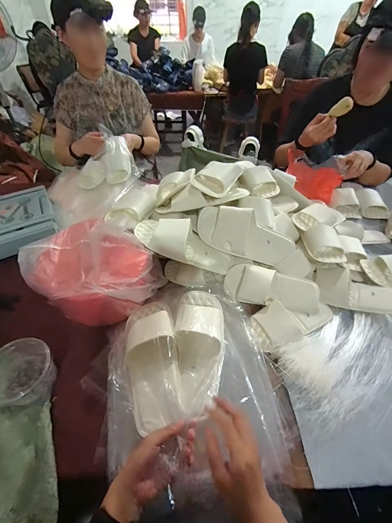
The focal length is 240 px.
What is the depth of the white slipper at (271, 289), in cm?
60.2
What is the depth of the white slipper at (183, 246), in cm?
62.4
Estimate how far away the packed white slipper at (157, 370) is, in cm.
48.7
